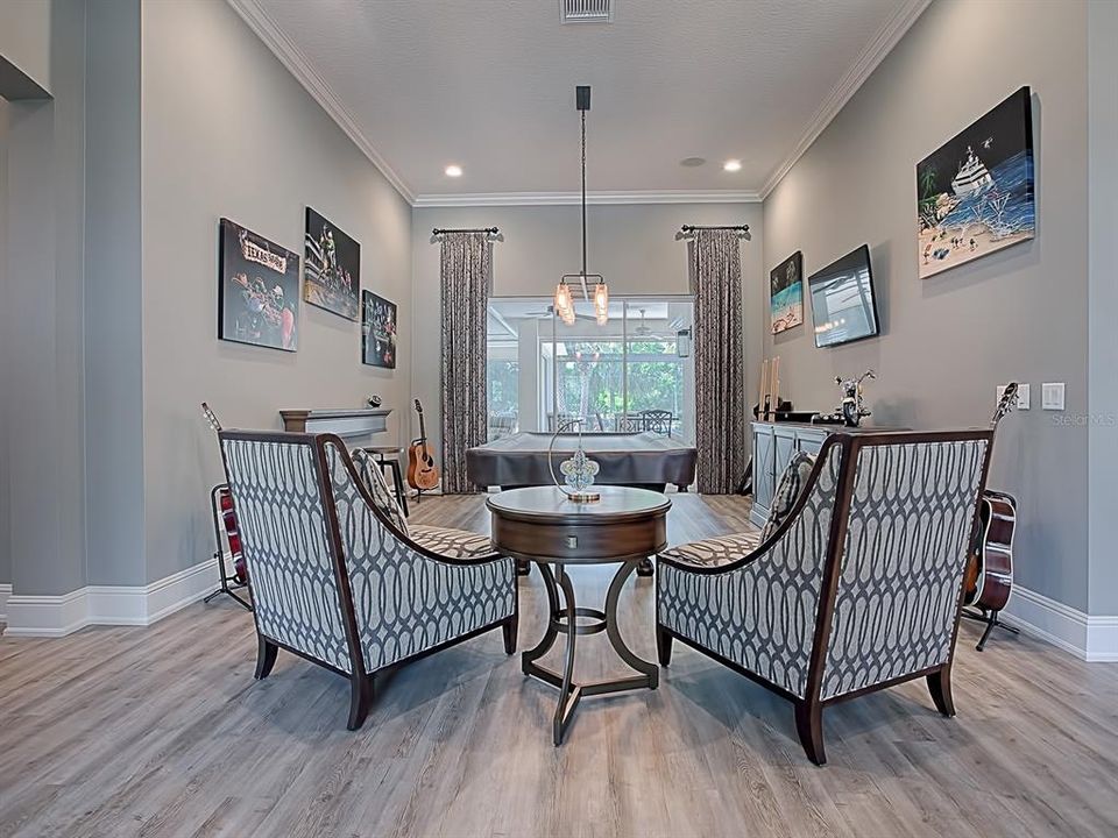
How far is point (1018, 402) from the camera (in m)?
2.88
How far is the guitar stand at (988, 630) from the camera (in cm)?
291.2
